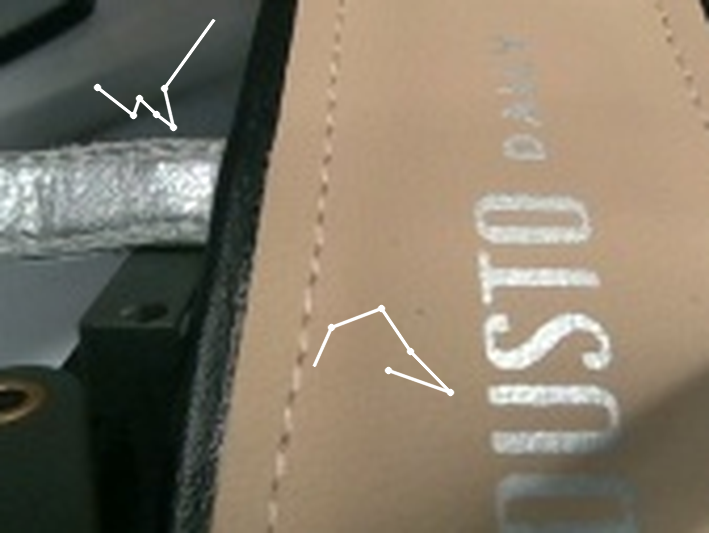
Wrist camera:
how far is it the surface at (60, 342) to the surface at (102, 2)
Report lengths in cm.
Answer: 6.4 cm
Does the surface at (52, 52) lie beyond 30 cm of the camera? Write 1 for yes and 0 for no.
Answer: 0
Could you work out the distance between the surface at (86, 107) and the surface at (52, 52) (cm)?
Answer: 1.1 cm
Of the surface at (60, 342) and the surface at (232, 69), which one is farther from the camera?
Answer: the surface at (232, 69)
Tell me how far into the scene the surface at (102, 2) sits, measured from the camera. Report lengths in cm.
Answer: 17.0 cm
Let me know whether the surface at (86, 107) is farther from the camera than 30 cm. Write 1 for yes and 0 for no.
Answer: 0
